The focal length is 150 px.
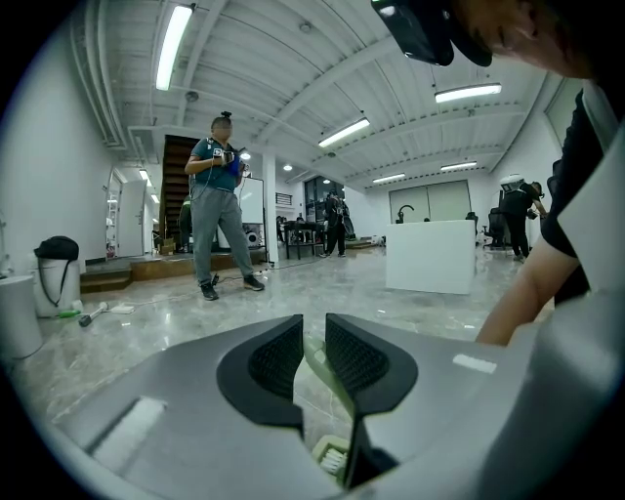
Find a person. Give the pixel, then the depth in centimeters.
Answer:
(220, 195), 116.6 centimeters

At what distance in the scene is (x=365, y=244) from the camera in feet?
18.680

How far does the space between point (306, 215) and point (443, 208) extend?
5.458 metres

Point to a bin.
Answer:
(57,275)

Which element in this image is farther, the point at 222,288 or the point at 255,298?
the point at 222,288

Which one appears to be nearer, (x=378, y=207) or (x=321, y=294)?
(x=321, y=294)

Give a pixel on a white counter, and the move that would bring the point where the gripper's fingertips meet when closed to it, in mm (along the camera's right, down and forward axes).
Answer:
(430, 255), offset (905, 19, 878)

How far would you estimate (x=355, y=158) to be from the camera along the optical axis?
13.116 feet

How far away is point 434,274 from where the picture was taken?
38.36 inches

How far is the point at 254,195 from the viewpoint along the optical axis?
2609mm

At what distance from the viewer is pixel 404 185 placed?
510.4cm

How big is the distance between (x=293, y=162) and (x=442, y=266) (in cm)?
409.4

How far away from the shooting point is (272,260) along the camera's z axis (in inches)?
125.10

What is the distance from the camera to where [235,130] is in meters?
2.419

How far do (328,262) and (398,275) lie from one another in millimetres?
1758

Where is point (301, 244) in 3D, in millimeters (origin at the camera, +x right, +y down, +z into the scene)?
(-322, -41, 3595)

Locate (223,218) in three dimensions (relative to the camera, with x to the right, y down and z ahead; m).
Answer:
(-0.873, -0.269, 1.268)

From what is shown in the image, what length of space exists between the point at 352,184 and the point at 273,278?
504.3 cm

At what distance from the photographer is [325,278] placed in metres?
1.704

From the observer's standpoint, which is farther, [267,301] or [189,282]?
[189,282]
